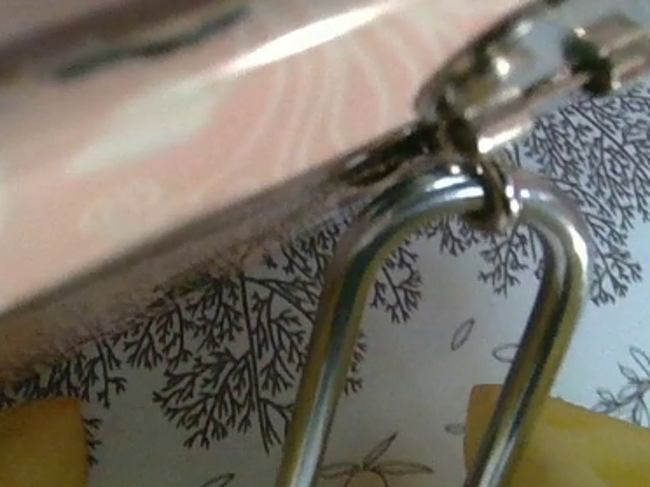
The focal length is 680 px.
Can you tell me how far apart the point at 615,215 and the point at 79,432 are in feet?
0.312

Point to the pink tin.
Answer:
[135, 140]

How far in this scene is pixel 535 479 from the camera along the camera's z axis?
0.078 m

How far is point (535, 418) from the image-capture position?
7.7cm

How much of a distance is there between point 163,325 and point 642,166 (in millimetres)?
89

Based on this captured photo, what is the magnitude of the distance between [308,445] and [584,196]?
75 millimetres

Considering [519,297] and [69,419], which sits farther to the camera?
[519,297]

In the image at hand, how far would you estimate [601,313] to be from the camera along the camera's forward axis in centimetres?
11.9

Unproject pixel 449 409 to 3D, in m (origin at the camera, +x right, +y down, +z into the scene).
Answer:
(0.019, 0.025, 0.110)

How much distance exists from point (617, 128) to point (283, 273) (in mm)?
68

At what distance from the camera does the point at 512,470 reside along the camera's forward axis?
0.080m

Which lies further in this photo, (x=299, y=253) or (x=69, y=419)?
(x=299, y=253)

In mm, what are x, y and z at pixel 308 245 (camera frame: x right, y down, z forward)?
(-3, 0, 110)

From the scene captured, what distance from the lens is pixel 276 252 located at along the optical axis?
0.108 meters

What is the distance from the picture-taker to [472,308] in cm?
11.4

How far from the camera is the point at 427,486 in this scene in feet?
0.350

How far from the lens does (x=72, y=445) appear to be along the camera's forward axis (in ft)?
0.298
